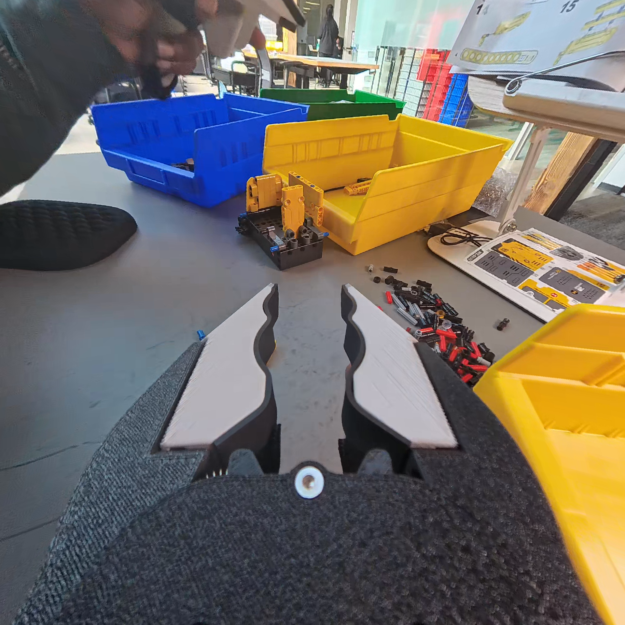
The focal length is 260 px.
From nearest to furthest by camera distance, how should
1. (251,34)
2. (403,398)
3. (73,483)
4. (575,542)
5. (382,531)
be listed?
(382,531)
(403,398)
(575,542)
(73,483)
(251,34)

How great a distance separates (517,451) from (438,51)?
5596mm

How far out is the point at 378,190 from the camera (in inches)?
10.43

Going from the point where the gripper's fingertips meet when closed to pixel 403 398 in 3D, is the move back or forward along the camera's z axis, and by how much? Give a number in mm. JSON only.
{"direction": "back", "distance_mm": 80}

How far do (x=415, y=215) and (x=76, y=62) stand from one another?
1.227 feet

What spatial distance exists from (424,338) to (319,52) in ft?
21.98

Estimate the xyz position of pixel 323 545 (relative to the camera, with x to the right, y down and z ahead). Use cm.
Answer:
(0.2, 3.9, 4.3)

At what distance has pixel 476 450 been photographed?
0.06m

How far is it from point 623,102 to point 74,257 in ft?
1.62

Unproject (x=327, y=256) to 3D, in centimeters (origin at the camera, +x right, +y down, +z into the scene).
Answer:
(1.9, -7.0, 32.6)

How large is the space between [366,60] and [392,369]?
21.570 feet

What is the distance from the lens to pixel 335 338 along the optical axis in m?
0.23

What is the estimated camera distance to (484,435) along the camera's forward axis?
0.210 feet

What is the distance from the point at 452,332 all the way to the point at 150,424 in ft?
0.79

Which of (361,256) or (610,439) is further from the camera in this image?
(361,256)

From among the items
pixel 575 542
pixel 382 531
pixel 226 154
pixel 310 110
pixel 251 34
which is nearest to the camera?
pixel 382 531

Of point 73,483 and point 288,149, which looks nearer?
point 73,483

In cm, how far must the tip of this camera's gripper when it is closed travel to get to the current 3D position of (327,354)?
8.6

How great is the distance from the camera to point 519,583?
40 mm

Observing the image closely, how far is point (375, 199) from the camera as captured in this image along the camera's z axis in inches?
10.67

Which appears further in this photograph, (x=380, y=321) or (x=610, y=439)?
(x=610, y=439)

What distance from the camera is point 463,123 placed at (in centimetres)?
414.9

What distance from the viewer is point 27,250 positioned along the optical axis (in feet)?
0.89

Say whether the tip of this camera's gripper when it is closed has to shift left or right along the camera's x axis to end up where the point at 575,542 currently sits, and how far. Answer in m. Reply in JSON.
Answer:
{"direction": "right", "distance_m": 0.101}

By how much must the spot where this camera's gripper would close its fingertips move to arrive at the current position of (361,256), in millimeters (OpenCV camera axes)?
(61, -55, 176)

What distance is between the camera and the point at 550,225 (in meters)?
0.42

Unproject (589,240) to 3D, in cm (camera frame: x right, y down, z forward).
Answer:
(41.4, -10.7, 39.2)
